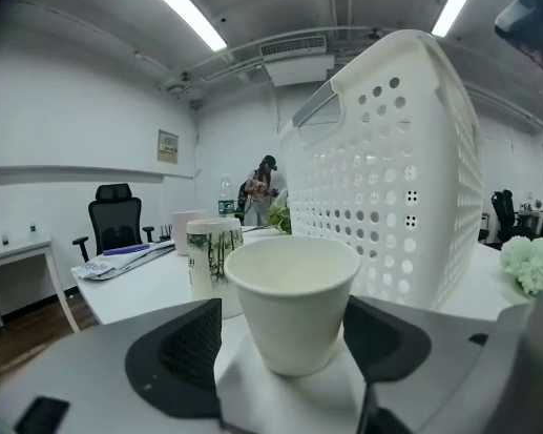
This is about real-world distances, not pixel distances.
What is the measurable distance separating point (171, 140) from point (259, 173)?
179.8 centimetres

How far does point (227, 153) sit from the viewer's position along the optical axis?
284.7 cm

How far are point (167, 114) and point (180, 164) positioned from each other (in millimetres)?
954

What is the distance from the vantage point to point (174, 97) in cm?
236.2

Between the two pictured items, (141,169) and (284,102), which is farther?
(284,102)

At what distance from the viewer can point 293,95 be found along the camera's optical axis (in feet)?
7.822

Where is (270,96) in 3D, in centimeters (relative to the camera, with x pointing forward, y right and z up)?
(250.0, -4.3, 219.6)

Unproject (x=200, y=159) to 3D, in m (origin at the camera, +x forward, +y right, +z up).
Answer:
(3.039, -1.468, 1.188)

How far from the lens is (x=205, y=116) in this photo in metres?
2.922

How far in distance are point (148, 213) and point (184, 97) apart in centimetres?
231.9

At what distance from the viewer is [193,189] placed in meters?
3.127

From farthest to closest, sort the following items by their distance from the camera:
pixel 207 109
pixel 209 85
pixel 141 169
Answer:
pixel 207 109
pixel 209 85
pixel 141 169

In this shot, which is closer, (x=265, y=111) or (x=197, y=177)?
(x=265, y=111)

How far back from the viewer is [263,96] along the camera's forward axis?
99.87 inches

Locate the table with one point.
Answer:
(151, 283)

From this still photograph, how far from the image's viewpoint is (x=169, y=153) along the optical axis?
2476 millimetres

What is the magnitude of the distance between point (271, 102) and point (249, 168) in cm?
127.8

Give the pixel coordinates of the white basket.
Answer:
[394, 176]

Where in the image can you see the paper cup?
[291, 302]

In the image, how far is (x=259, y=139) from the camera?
2640 millimetres
